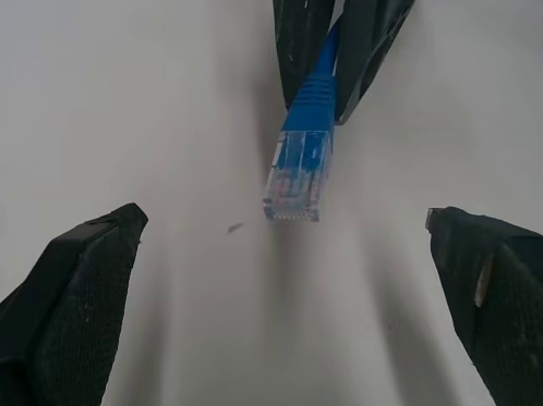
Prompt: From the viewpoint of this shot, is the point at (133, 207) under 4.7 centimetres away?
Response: no

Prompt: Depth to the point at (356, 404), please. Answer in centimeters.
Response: 12.9 centimetres

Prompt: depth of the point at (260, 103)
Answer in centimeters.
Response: 19.7 centimetres

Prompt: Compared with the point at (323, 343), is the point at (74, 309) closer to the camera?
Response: yes

